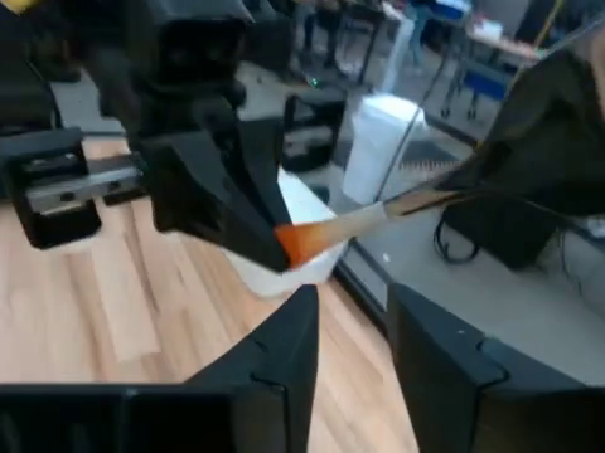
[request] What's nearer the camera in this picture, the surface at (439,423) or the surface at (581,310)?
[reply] Should be the surface at (439,423).
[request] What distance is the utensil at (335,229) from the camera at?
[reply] Approximately 16.0 cm.
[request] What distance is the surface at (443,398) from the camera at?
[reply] It's about 7.1 cm away.
